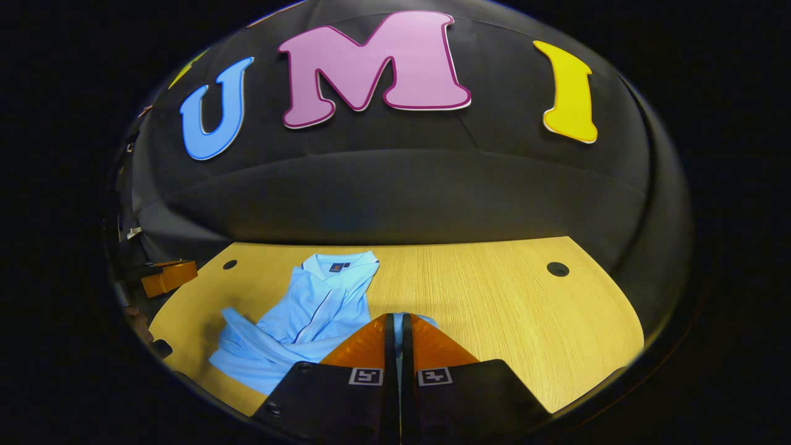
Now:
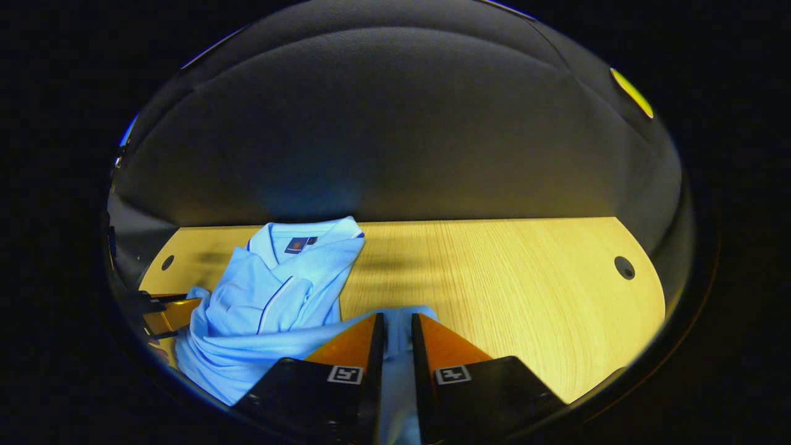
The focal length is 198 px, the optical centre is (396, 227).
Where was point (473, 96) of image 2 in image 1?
[430, 185]
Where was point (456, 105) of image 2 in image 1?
[423, 191]
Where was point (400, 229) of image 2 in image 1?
[402, 248]
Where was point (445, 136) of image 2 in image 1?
[420, 204]
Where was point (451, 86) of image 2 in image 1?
[420, 182]
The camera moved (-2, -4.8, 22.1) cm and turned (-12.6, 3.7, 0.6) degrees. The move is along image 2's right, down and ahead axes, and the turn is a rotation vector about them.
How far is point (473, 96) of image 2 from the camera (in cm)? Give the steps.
Match in image 1: (430, 185)
Lens distortion: too large to triangulate
Depth by eye ≈ 11.5 cm
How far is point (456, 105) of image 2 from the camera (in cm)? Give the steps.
Match in image 1: (423, 191)
Lens distortion: too large to triangulate
Depth by eye ≈ 12.5 cm
